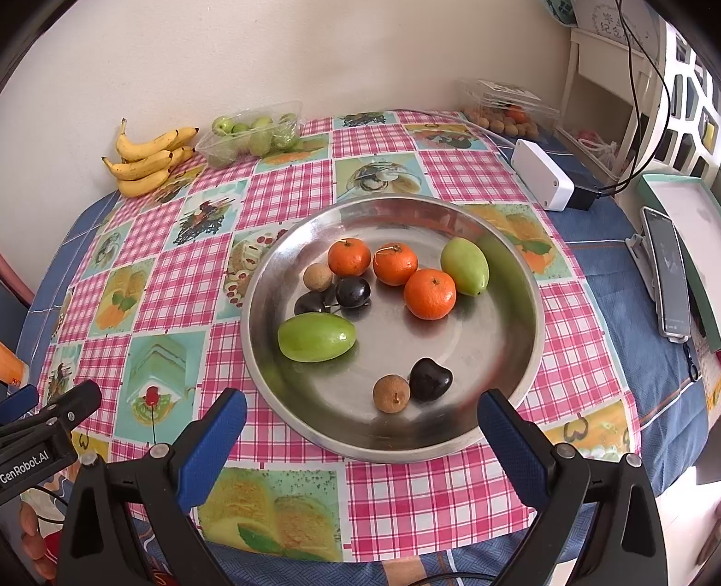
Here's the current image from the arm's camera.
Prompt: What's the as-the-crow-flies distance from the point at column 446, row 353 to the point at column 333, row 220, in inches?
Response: Approximately 6.3 in.

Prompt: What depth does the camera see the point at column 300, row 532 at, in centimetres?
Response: Approximately 13.4 cm.

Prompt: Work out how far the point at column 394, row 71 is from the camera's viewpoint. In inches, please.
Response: Approximately 16.5 in.

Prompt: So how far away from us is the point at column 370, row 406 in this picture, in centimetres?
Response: Approximately 18.8 cm.

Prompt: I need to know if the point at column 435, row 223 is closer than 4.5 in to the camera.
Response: No.

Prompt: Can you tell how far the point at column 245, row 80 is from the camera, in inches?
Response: Approximately 15.8 in.

